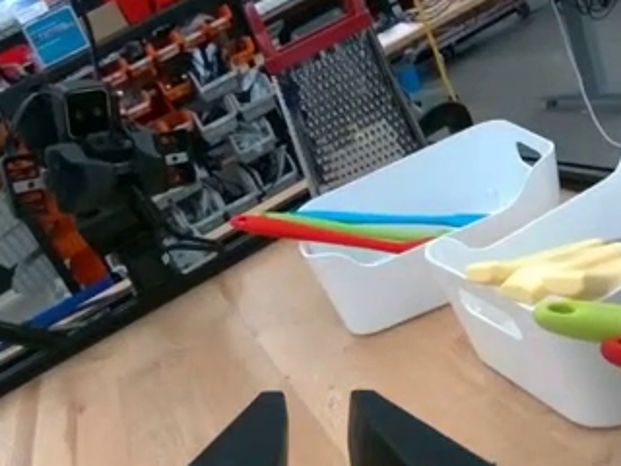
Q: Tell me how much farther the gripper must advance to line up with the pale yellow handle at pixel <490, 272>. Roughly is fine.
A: Around 0.20 meters to go.
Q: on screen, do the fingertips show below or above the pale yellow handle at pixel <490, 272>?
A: The fingertips appear below the pale yellow handle at pixel <490, 272> in the image.
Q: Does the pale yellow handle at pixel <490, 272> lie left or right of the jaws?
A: Right, judging by the image.
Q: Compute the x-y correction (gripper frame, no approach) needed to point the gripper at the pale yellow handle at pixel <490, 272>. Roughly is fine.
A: Move the gripper 0.11 meters to the right and 0.04 meters down.
